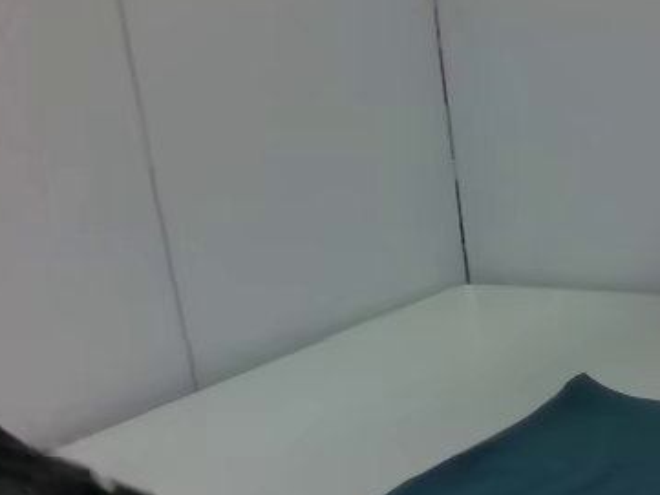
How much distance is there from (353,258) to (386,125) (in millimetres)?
152

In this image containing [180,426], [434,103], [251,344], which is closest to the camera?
[180,426]

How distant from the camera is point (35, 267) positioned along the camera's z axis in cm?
95.1

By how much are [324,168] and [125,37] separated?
256 mm

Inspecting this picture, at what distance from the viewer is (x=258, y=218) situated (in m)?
1.108

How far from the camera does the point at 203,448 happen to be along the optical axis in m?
0.884

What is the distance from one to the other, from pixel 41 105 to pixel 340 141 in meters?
0.337

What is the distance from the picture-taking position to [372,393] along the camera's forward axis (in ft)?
3.102

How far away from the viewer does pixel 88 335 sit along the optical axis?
986 millimetres

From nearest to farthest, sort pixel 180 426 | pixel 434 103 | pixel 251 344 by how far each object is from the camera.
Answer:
pixel 180 426, pixel 251 344, pixel 434 103

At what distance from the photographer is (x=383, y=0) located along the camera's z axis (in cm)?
120.8

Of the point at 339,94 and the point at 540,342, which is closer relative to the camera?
the point at 540,342

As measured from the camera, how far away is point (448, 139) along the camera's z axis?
1286 millimetres

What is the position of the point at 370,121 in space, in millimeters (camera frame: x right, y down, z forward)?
(44, -136, 1203)

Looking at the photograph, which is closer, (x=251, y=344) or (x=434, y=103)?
(x=251, y=344)

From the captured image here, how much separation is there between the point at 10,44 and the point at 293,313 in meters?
0.383

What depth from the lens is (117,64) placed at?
99.8cm

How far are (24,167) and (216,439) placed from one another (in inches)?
10.86

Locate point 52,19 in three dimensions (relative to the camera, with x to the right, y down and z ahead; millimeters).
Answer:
(-229, -189, 956)

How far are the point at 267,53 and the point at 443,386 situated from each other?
1.269ft

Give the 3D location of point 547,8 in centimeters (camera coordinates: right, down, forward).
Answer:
(22.3, -24.5, 114.6)

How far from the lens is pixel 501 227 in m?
1.261
